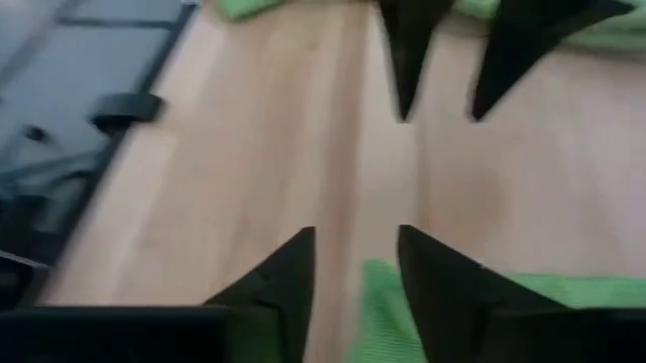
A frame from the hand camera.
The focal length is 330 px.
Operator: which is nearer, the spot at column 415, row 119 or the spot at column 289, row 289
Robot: the spot at column 289, row 289
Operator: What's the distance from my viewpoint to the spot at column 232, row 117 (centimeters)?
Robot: 26.3 centimeters
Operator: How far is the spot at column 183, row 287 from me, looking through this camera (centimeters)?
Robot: 19.6 centimeters
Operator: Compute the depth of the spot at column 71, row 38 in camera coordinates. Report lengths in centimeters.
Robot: 33.6 centimeters
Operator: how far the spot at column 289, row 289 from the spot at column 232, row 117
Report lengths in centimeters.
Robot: 22.2 centimeters
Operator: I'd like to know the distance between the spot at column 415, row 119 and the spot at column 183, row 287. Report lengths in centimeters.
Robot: 19.8 centimeters
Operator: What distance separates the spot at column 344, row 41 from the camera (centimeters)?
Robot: 30.1 centimeters
